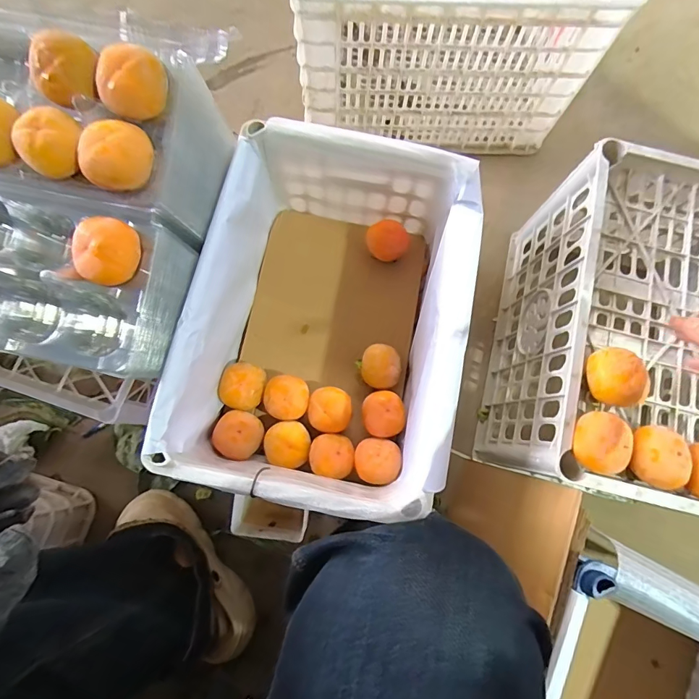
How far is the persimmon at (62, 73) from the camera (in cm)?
33.1
